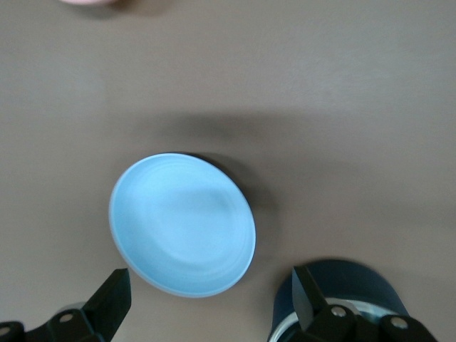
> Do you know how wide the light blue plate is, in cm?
19.7
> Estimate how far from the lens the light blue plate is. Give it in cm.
37.9
